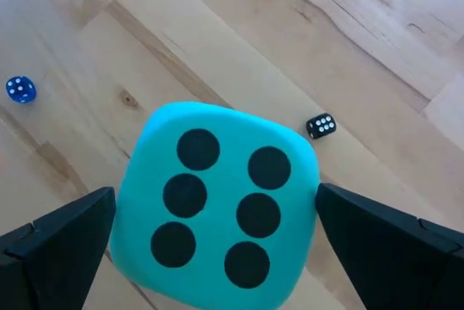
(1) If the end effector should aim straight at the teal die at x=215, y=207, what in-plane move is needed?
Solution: Left 0.3 cm / down 0.1 cm.
